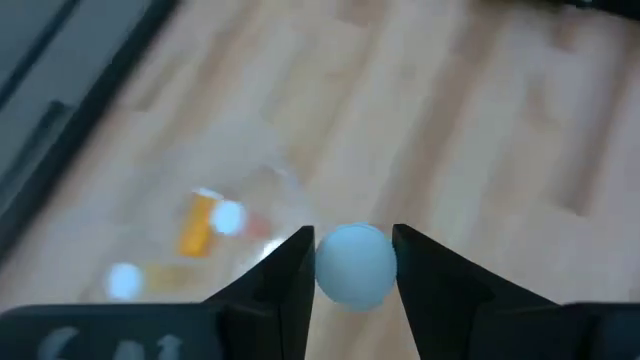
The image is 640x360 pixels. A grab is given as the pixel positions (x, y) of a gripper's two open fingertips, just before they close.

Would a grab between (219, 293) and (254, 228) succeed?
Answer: No

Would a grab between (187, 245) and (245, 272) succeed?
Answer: No

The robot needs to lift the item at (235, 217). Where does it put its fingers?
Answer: [[217, 250], [250, 189]]

